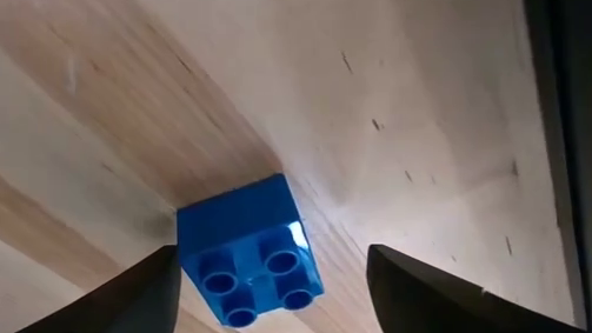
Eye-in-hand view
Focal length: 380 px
Measured in the wrist cam image, the small blue cube at column 251, row 252's vertical distance from the end effector's aim line is 1.0 centimetres up.
The left/right displacement of the small blue cube at column 251, row 252 relative to the tool tip is 0.8 centimetres to the left.
